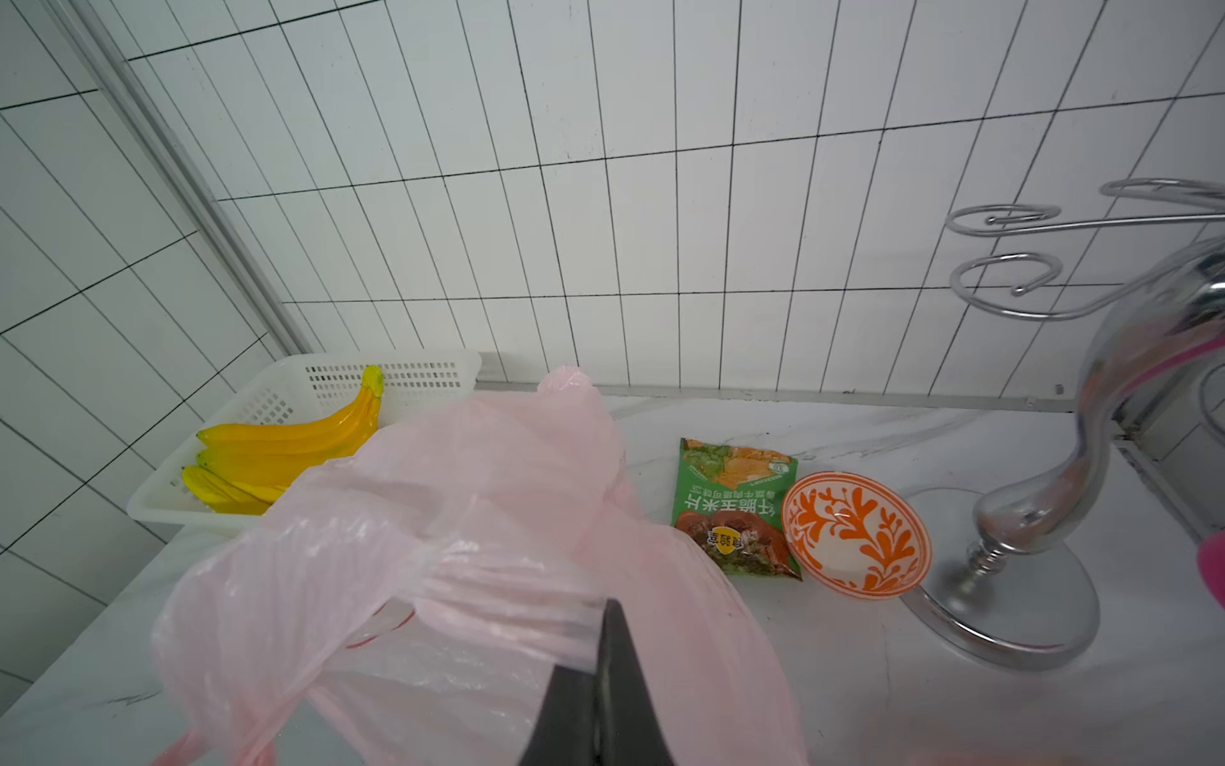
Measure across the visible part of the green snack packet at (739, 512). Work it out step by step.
True size ~ 13.6 cm
Edges: (735, 573), (744, 448)
Size in pixels = sqrt((744 - 735)**2 + (573 - 448)**2) = 125 px
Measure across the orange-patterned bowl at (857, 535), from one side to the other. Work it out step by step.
True size ~ 10.2 cm
Edges: (824, 583), (887, 488)
Size in pixels = sqrt((887 - 824)**2 + (583 - 488)**2) = 114 px
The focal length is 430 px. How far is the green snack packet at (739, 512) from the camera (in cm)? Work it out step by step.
Distance = focal length * true size / size in pixels = 430 * 13.6 / 125 = 46.8 cm
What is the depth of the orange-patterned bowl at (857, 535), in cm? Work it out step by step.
Distance = focal length * true size / size in pixels = 430 * 10.2 / 114 = 38.5 cm
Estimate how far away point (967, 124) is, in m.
0.40
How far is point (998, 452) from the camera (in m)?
0.47
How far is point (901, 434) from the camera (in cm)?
50.8
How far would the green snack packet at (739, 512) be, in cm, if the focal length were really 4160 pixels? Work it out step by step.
Distance = focal length * true size / size in pixels = 4160 * 13.6 / 125 = 452.6 cm
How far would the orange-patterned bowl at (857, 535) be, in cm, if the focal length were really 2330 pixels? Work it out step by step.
Distance = focal length * true size / size in pixels = 2330 * 10.2 / 114 = 208.5 cm
